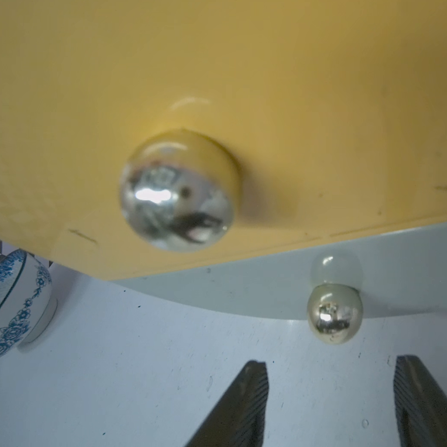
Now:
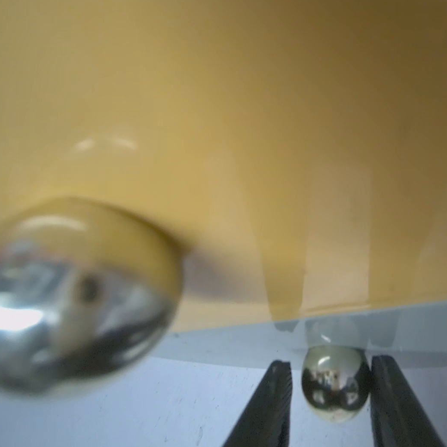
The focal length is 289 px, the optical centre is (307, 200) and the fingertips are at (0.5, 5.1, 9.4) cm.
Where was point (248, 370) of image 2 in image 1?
[257, 322]
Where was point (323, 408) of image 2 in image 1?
[323, 330]
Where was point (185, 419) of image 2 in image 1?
[196, 370]
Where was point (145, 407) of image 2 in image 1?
[159, 361]
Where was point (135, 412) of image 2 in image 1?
[149, 366]
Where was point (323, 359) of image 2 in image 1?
[325, 295]
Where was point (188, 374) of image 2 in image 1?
[198, 333]
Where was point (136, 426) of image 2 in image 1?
[150, 378]
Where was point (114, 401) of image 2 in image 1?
[129, 358]
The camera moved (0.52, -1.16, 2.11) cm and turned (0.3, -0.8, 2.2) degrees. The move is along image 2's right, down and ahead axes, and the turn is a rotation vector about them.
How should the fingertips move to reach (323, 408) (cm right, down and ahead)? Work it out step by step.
In image 1: (323, 330)
Lens distortion: small
With the camera's turn undone = (323, 330) rotated by (-0.3, 0.8, -2.2) degrees = (332, 331)
Disparity in y = 331 − 408 = -77 px
Pixels from centre = 331 − 200 = 131 px
Depth = (focal length × move down − pixels from centre × move ahead) / disparity = (289 × (-1.16) − 131 × 2.11) / (-77) = (-335.24 − 276.41) / (-77) = -611.65 / (-77) = 7.9 cm
Right of the camera ≈ 0.4 cm
Down from the camera ≈ 5.3 cm
From the fingertips = (right, down, depth) − fingertips = (0.4, 5.3, 7.9) − (0.5, 5.1, 9.4) = (-0.1, 0.2, -1.5) cm
Would the fingertips close on that exact spot? yes
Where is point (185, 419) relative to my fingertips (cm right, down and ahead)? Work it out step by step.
In image 1: (196, 370)
Lens distortion: small
With the camera's turn undone = (196, 370) rotated by (-0.3, 0.8, -2.2) degrees = (207, 375)
Disparity in y = 375 − 419 = -44 px
Pixels from centre = 375 − 200 = 175 px
Depth = (focal length × move down − pixels from centre × move ahead) / disparity = (289 × (-1.16) − 175 × 2.11) / (-44) = (-335.24 − 369.25) / (-44) = -704.49 / (-44) = 16.0 cm
Right of the camera ≈ -6.8 cm
Down from the camera ≈ 11.4 cm
From the fingertips = (right, down, depth) − fingertips = (-6.8, 11.4, 16.0) − (0.5, 5.1, 9.4) = (-7.3, 6.3, 6.6) cm
Would the fingertips close on that exact spot? no
